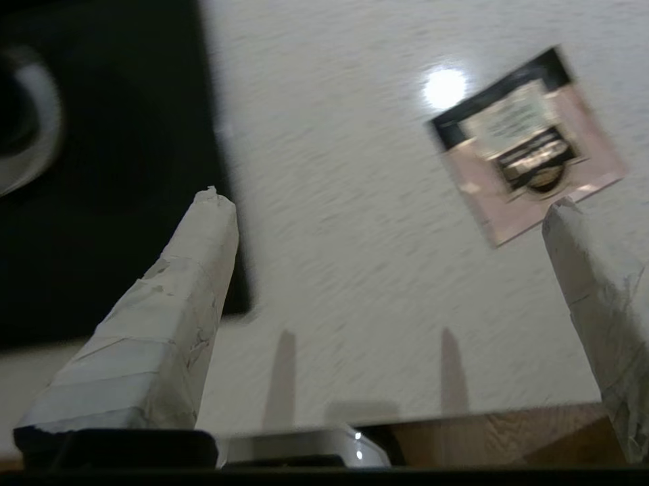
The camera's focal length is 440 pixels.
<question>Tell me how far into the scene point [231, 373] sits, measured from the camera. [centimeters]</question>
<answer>approx. 29.5 centimeters</answer>
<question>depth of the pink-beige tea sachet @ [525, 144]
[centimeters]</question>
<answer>approx. 26.1 centimeters</answer>
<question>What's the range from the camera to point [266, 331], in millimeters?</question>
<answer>approx. 291 millimeters</answer>
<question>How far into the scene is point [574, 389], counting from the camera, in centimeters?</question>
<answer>approx. 25.7 centimeters</answer>
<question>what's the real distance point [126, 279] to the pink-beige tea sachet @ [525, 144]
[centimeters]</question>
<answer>approx. 27.4 centimeters</answer>
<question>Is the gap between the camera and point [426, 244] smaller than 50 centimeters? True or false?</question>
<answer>true</answer>
